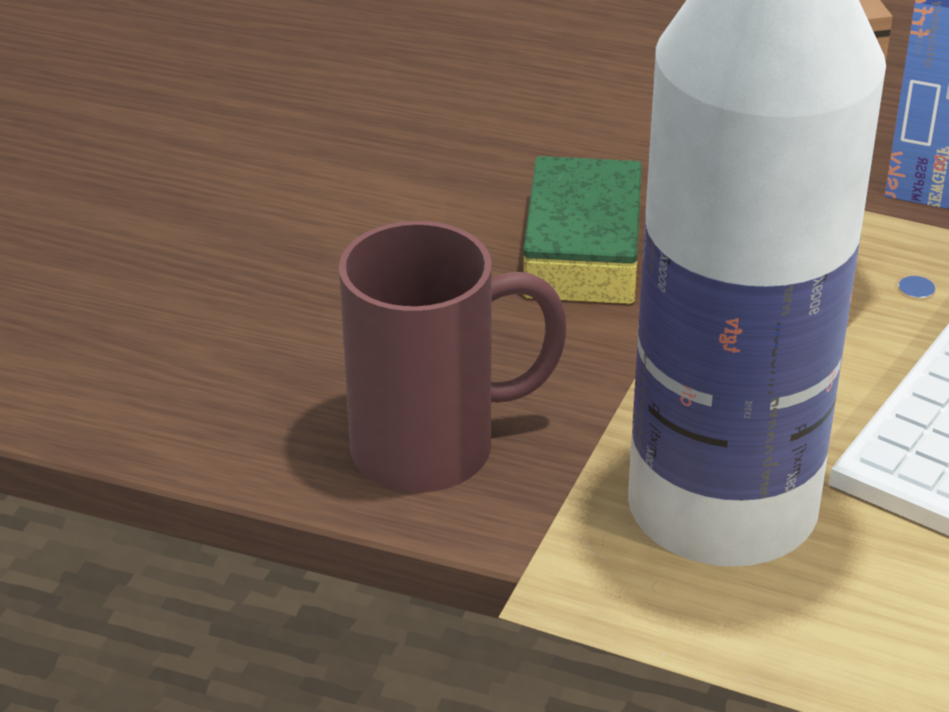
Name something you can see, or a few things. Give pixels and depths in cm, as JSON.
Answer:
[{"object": "sponge", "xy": [584, 228], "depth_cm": 99.0}]

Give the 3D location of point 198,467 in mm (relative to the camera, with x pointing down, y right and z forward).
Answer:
(53, -130, 895)

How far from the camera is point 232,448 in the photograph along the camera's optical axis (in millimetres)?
905

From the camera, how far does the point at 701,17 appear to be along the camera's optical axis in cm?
70.7

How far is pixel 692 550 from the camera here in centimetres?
84.1

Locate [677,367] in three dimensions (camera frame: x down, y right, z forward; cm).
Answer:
(0.5, 8.4, 78.6)

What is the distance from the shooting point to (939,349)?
939mm

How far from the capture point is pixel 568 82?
116.9 centimetres

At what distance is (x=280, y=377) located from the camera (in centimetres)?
94.7

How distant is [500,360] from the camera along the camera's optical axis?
95.7 cm

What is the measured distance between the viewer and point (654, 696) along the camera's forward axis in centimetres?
195.1

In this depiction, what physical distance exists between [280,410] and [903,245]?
0.356 metres

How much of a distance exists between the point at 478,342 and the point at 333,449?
0.105 meters

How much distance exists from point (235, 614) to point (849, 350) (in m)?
1.205

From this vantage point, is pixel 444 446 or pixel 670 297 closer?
pixel 670 297

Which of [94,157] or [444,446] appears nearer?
[444,446]

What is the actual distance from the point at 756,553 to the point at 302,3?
22.57 inches

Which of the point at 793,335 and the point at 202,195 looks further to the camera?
the point at 202,195
